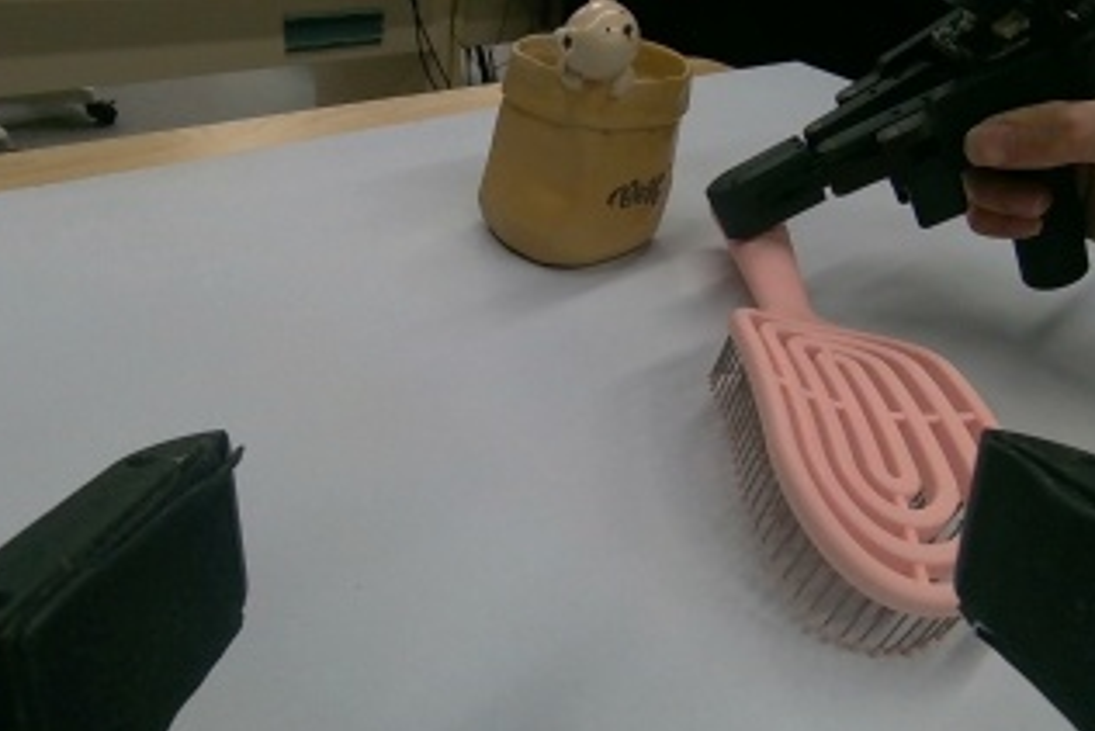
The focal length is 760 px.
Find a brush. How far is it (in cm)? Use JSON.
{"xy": [857, 420], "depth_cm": 20.4}
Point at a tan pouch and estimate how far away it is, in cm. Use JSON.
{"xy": [576, 171], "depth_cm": 29.4}
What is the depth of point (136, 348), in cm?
24.8
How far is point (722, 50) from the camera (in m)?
1.47
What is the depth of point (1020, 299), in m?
0.35
